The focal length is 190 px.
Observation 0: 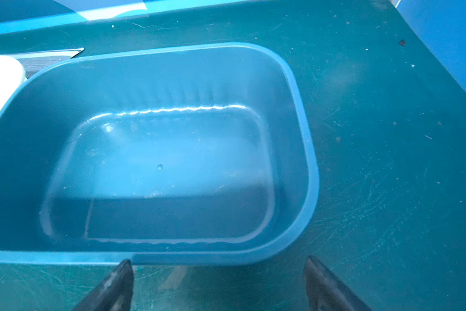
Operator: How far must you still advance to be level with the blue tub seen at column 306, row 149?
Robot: About 43 mm
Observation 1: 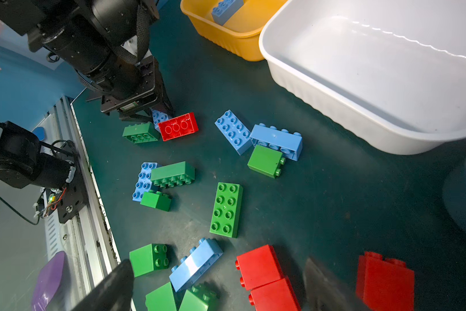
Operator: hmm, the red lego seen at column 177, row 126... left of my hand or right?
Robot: Left
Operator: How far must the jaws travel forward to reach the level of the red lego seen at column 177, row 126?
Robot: About 270 mm
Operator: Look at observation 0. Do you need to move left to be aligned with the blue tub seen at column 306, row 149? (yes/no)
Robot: No
